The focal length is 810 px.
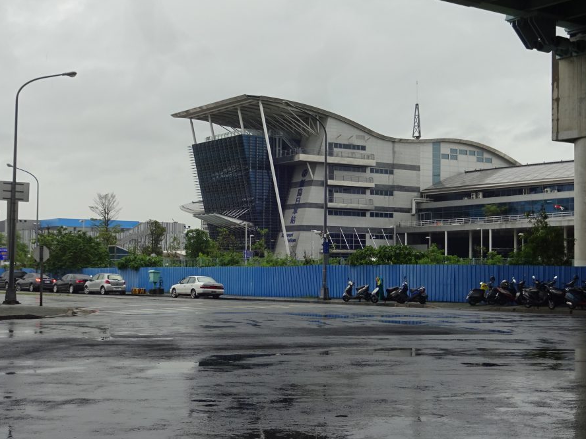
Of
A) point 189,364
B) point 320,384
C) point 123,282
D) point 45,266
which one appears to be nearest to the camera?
point 320,384

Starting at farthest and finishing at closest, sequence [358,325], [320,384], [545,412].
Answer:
[358,325] > [320,384] > [545,412]

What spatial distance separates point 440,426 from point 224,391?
315 centimetres

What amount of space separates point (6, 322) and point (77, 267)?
50.8 m

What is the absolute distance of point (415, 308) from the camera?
35.0 meters

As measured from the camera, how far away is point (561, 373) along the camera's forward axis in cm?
1112

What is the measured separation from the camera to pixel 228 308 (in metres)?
33.4

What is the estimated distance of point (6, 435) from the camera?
6927mm

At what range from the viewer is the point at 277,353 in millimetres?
14083

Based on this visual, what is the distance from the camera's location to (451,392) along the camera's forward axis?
9.37 meters

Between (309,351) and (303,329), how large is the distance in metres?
5.81

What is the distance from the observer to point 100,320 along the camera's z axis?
24612 millimetres

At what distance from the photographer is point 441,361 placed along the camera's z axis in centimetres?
1269

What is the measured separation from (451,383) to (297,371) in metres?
2.34

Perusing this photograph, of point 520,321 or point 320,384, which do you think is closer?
point 320,384

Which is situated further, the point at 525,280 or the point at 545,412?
the point at 525,280

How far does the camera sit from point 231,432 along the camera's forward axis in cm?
706

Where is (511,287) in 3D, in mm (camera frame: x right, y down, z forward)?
(9655, 2986, 35435)

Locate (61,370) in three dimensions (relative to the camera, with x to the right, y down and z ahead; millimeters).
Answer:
(-3360, 2185, 11697)

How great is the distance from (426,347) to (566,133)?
2432 cm

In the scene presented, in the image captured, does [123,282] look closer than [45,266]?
Yes

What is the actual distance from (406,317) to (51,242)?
55024 mm

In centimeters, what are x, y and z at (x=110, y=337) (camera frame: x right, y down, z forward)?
(-406, 262, 1797)
